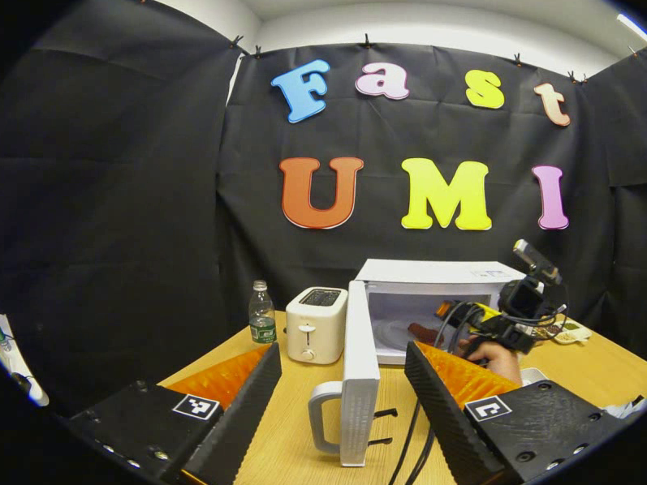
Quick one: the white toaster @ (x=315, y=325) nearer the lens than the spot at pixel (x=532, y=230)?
Yep.
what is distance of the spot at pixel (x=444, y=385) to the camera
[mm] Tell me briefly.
Roughly 90 millimeters.
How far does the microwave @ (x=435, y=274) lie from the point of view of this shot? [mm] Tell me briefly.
The camera is 505 millimeters from the microwave @ (x=435, y=274).
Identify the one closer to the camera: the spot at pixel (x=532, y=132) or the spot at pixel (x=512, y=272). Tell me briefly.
The spot at pixel (x=512, y=272), by the look of it.
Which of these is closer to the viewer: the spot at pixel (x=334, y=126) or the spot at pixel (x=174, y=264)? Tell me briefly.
It looks like the spot at pixel (x=174, y=264) is nearer.
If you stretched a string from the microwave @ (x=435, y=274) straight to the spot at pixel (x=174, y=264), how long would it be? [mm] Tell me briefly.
The distance is about 773 millimeters.
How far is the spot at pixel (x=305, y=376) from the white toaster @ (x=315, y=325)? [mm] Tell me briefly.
I get 130 millimeters.
